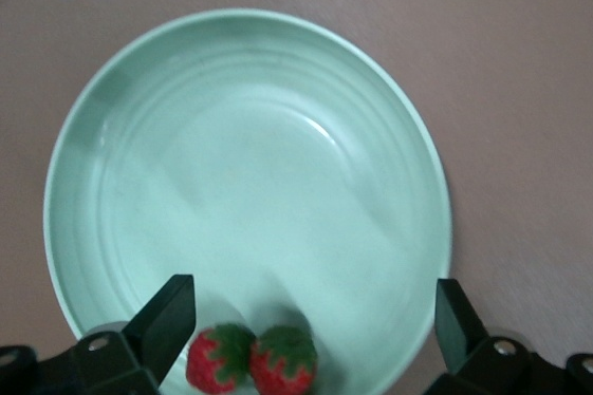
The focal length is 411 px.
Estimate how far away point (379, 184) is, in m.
0.20
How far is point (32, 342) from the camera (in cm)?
23.7
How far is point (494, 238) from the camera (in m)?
0.20
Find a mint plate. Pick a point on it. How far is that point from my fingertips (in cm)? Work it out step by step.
Where the fingertips would meet: pixel (316, 300), depth ≈ 16.4 cm
Mint plate: pixel (424, 153), depth ≈ 18.1 cm
Ahead = object depth - fingertip depth = 18.1 - 16.4 = 1.7 cm
Right of the fingertips ≈ 4.7 cm
Down from the fingertips ≈ -5.9 cm
Distance = √(ahead² + right² + down²) = √(1.7² + 4.7² + (-5.9)²) = 7.7 cm
